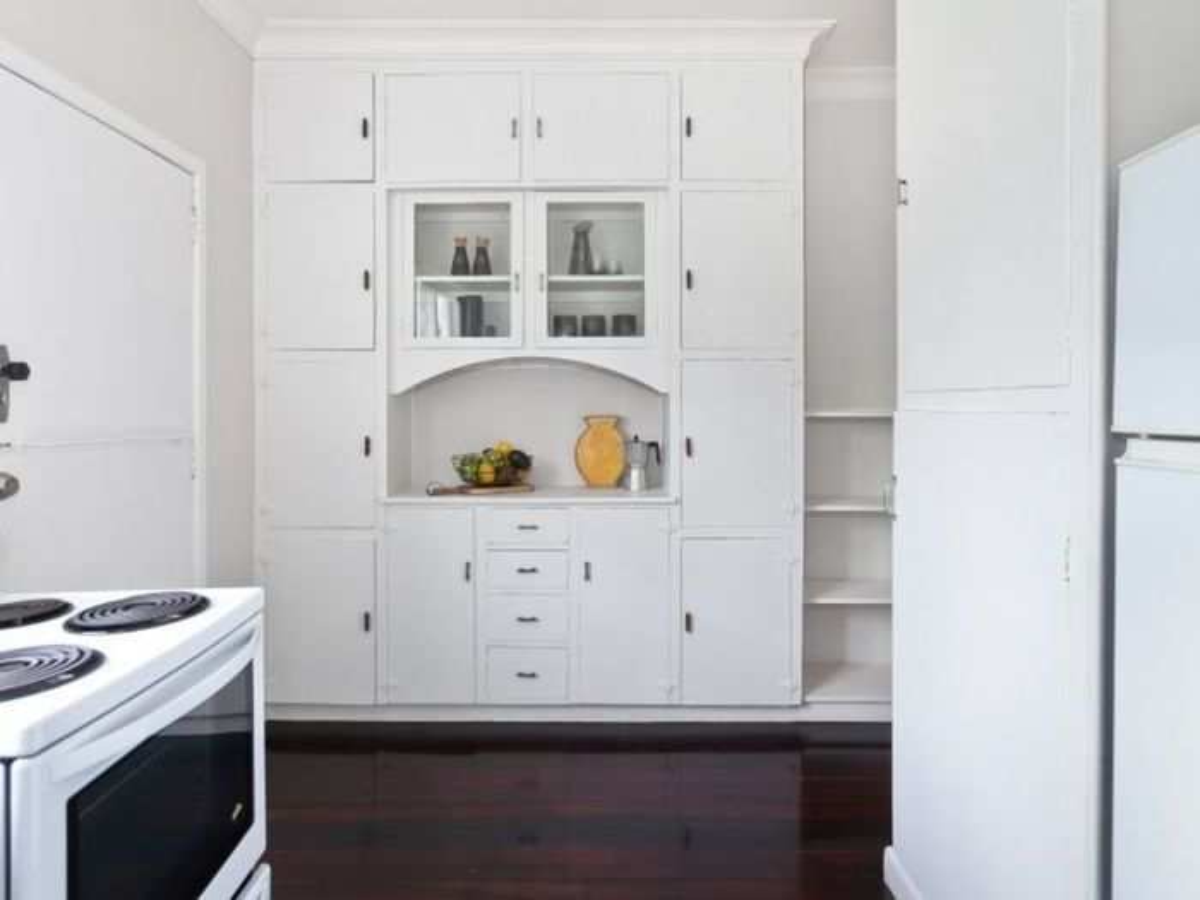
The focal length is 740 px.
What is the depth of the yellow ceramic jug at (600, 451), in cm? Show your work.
Opposite edges: (600, 415), (601, 489)
Physical size ≈ 32.8 cm
Apparent size = √((601 − 600)² + (489 − 415)²) = 74 px
Depth = focal length × physical size ÷ apparent size = 740 × 32.8 ÷ 74 = 328.0 cm
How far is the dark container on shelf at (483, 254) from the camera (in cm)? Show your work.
Opposite edges: (482, 237), (481, 275)
Physical size ≈ 15.9 cm
Apparent size = √((482 − 481)² + (275 − 237)²) = 38 px
Depth = focal length × physical size ÷ apparent size = 740 × 15.9 ÷ 38 = 309.6 cm
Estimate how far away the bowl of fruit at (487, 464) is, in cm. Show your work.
Opposite edges: (452, 466), (532, 461)
Physical size ≈ 34.5 cm
Apparent size = √((532 − 452)² + (466 − 461)²) = 80 px
Depth = focal length × physical size ÷ apparent size = 740 × 34.5 ÷ 80 = 319.1 cm
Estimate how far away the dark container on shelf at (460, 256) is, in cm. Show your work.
Opposite edges: (460, 237), (460, 276)
Physical size ≈ 16.4 cm
Apparent size = 276 − 237 = 39 px
Depth = focal length × physical size ÷ apparent size = 740 × 16.4 ÷ 39 = 311.2 cm
